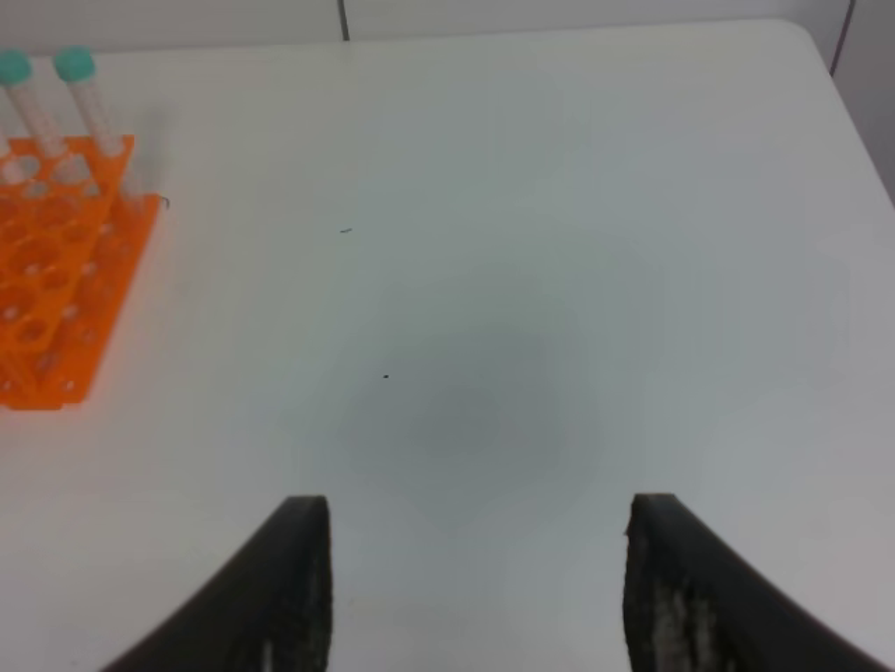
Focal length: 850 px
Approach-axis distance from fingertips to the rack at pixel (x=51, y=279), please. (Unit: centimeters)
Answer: approximately 33.8 cm
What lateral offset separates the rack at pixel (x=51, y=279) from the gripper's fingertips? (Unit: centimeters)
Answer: left 20.3 cm
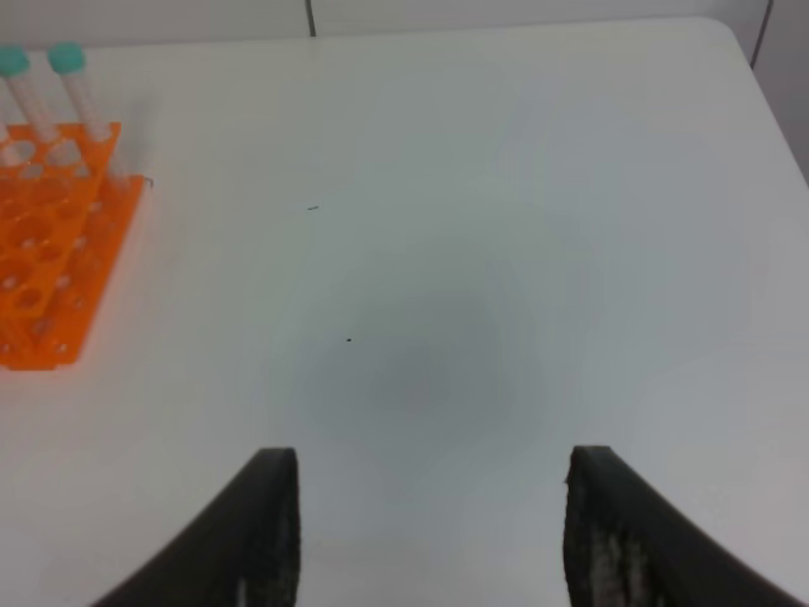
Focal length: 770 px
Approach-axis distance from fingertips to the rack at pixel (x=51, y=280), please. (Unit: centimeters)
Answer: approximately 31.5 cm
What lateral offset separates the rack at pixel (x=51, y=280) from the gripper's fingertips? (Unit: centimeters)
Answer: left 19.3 cm
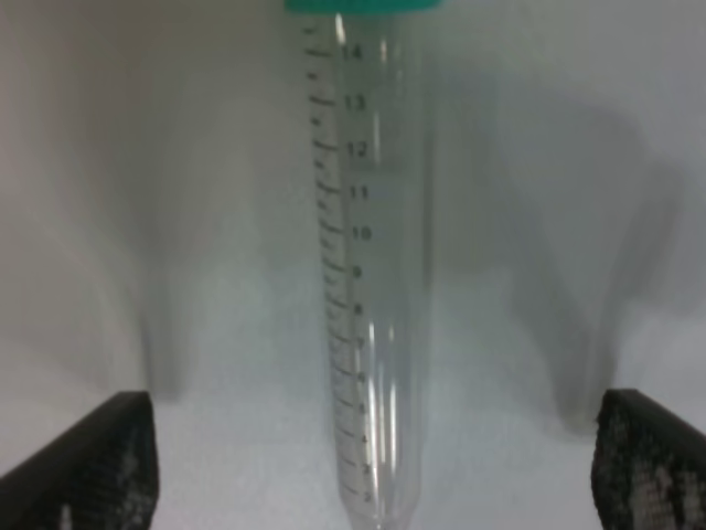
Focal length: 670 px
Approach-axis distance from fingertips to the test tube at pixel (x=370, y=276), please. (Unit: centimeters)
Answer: approximately 0.9 cm
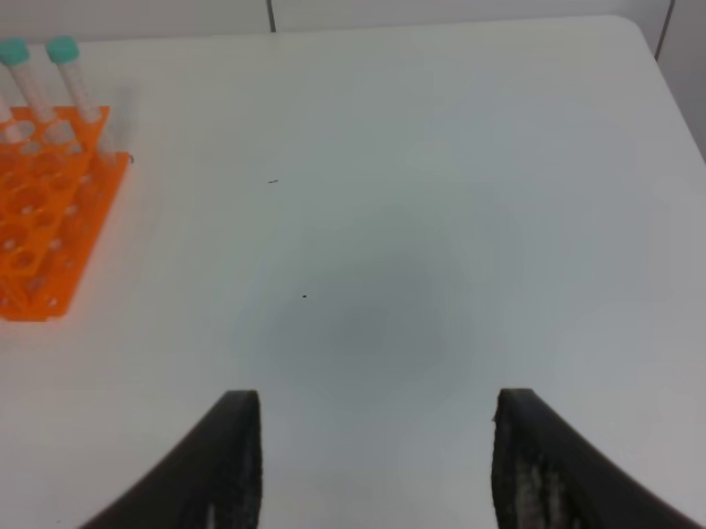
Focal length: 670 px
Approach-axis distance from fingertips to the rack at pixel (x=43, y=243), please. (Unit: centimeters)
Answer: approximately 31.6 cm
